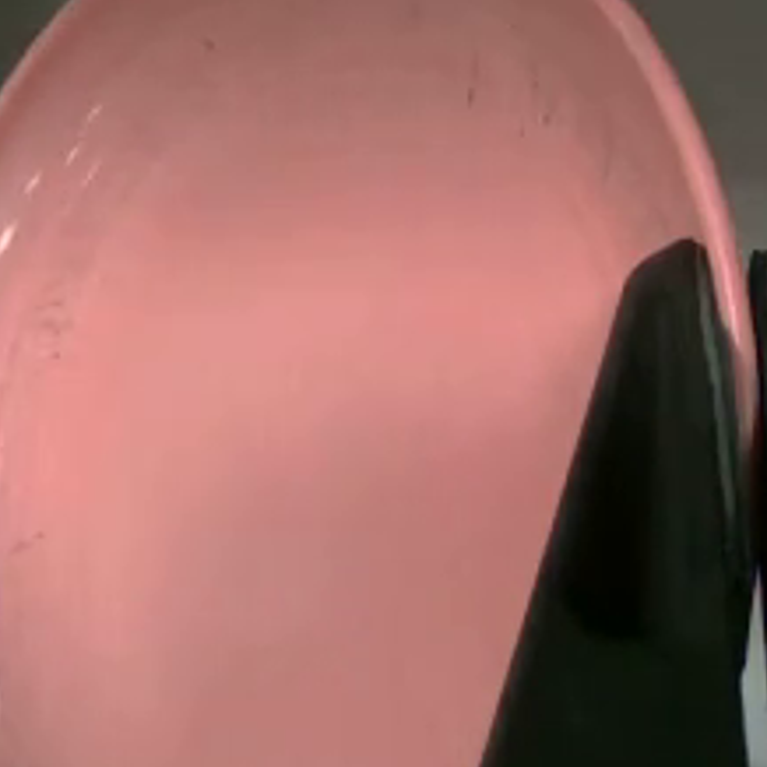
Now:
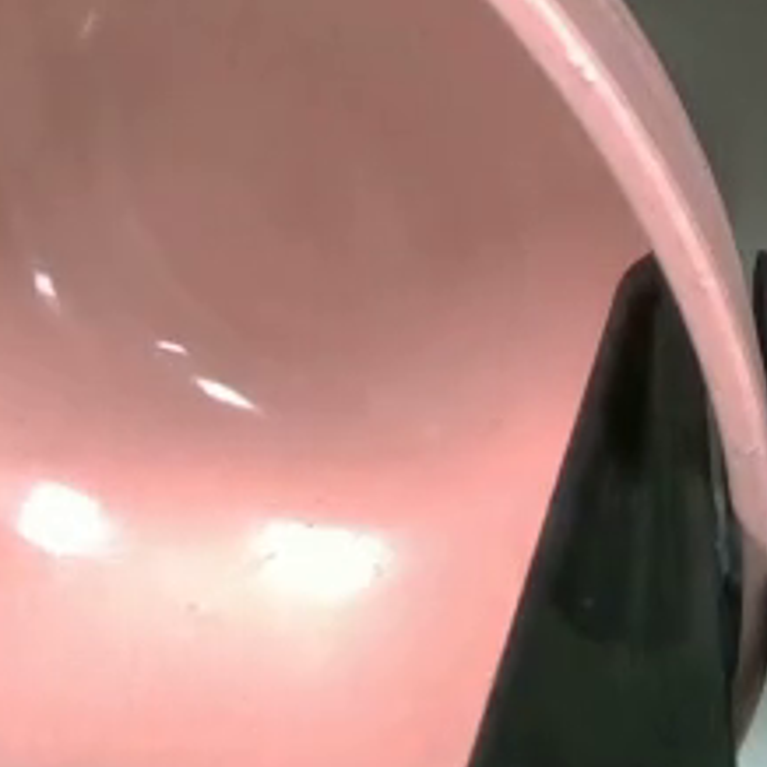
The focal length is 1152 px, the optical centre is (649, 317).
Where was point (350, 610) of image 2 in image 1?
out of view
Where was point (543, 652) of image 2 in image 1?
on the gripper
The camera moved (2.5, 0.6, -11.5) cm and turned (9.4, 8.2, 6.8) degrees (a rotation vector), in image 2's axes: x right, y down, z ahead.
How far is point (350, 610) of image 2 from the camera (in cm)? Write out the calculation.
Match in image 1: out of view, so can't triangulate
Depth by eye ~ 15.5 cm
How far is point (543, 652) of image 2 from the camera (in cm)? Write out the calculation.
Match in image 1: it moves with the camera, so can't triangulate
Depth by eye ~ 7.6 cm
